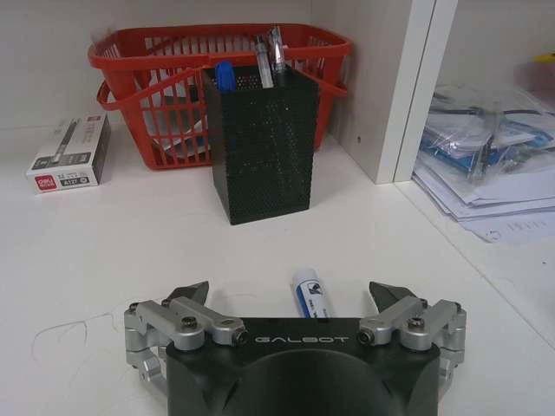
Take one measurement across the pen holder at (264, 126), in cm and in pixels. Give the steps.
True size ~ 11.9 cm
Opposite edges: (259, 76), (274, 216)
Apparent size = sqrt((274 - 259)**2 + (216 - 76)**2) = 141 px
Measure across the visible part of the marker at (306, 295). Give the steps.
True size ~ 1.7 cm
Opposite edges: (296, 299), (323, 290)
Apparent size = sqrt((323 - 296)**2 + (299 - 290)**2) = 28 px
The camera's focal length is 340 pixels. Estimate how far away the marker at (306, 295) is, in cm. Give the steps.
Depth = focal length * true size / apparent size = 340 * 1.7 / 28 = 20.6 cm
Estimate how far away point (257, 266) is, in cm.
24.6
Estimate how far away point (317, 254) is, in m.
0.256
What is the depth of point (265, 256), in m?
0.253
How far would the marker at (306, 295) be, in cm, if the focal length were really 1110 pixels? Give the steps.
Depth = focal length * true size / apparent size = 1110 * 1.7 / 28 = 67.4 cm
